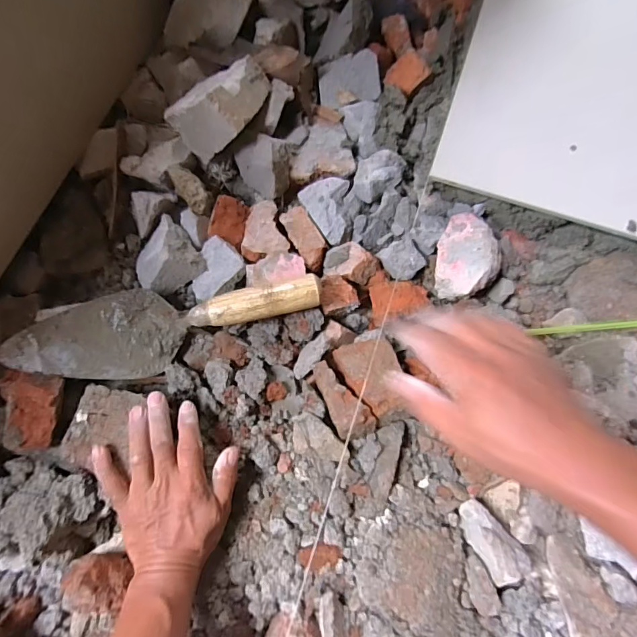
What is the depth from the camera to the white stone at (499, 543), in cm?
40.6
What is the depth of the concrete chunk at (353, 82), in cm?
53.3
